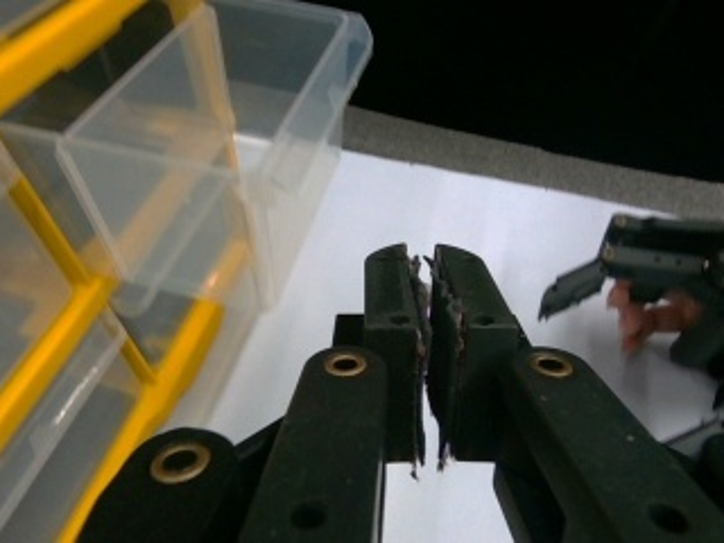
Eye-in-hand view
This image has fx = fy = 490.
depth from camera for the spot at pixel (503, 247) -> It's roughly 40.1 cm from the lens.
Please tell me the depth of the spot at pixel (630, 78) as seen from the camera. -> 107.5 cm from the camera.
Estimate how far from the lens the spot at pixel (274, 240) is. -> Around 18.4 cm.
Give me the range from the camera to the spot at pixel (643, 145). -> It's about 121.1 cm away.
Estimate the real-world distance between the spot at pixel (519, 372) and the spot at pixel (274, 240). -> approx 12.9 cm
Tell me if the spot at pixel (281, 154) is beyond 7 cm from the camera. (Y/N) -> Y.
